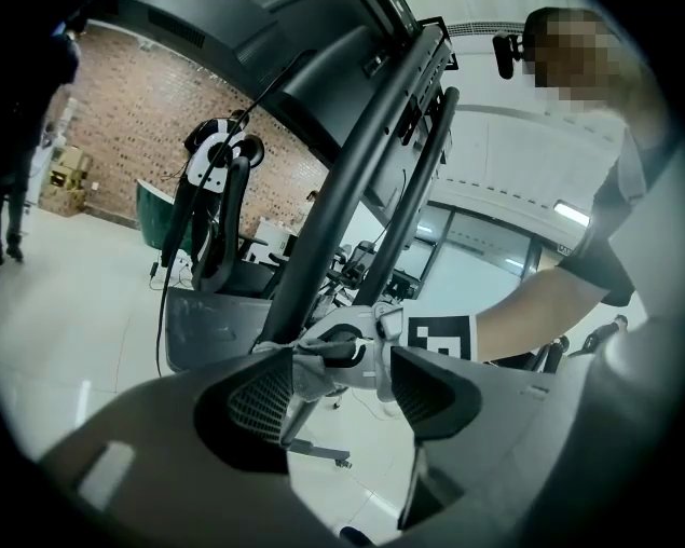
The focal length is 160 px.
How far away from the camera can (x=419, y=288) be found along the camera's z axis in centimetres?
305.8

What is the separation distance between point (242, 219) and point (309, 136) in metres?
2.892

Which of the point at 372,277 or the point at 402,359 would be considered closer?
the point at 402,359

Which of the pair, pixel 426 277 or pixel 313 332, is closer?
pixel 313 332

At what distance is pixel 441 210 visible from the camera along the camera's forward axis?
301.5 cm

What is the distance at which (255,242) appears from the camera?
1.123 m

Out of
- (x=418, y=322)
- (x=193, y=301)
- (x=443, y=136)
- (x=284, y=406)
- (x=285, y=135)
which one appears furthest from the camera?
(x=285, y=135)

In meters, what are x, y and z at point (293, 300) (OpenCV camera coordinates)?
(-0.053, 0.029, 0.174)

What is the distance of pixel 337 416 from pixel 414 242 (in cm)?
327.5

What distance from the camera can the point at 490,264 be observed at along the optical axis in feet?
7.778

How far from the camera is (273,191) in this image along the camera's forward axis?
265.7 cm

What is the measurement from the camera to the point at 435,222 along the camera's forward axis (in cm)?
305.4

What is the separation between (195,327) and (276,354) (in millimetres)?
266

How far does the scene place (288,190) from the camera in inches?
112.10

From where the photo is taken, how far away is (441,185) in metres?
2.675

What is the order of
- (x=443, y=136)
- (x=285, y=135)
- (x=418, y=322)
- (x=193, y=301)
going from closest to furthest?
1. (x=418, y=322)
2. (x=193, y=301)
3. (x=443, y=136)
4. (x=285, y=135)

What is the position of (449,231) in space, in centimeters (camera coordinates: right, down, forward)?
(215.3, -85.5, 289.2)

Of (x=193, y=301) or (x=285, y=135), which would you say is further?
(x=285, y=135)

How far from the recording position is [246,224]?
255.8 centimetres

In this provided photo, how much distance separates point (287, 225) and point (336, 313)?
329.9cm

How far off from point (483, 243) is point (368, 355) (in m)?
3.576

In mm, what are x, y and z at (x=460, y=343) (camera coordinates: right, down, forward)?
(94, 56, 109)

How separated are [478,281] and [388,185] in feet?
10.305
